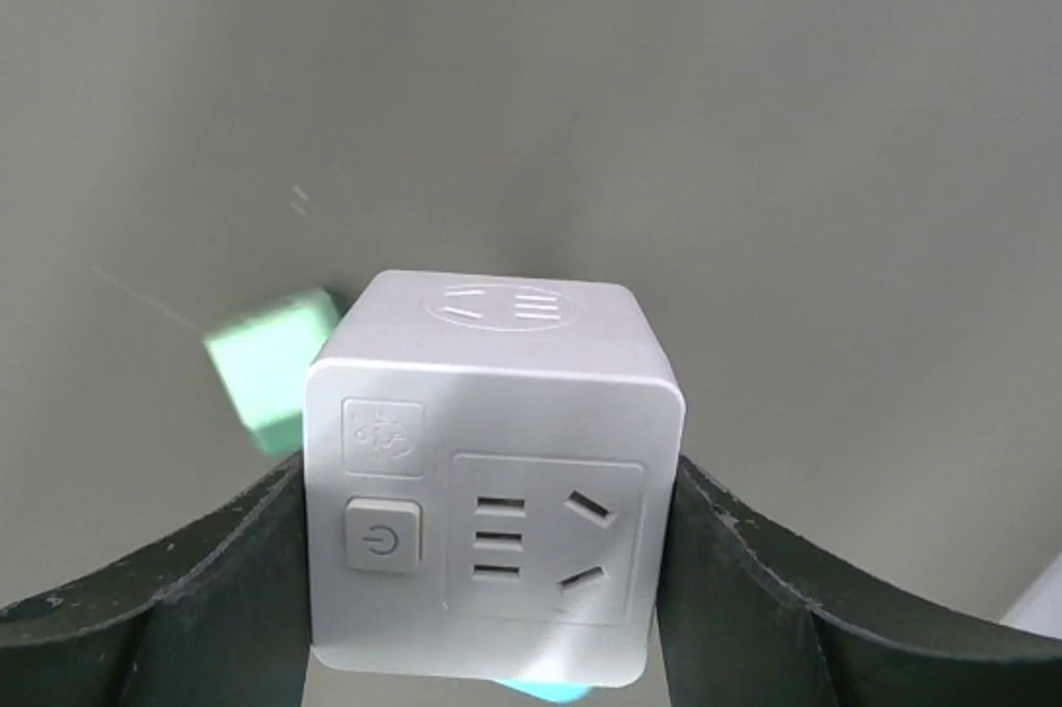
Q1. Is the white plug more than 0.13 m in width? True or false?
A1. False.

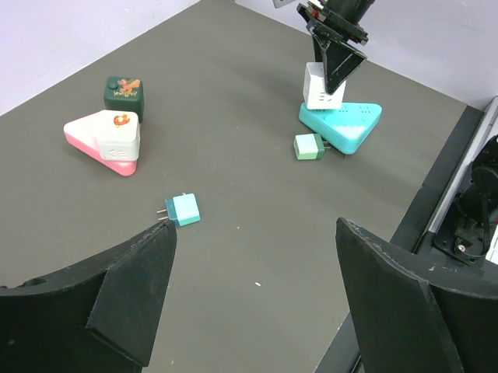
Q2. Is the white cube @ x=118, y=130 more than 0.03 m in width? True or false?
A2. True.

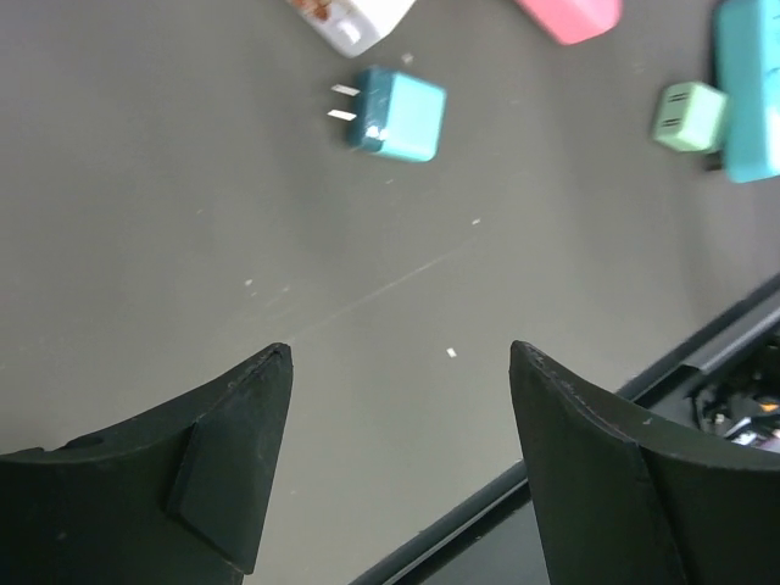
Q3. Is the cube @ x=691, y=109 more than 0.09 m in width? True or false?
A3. False.

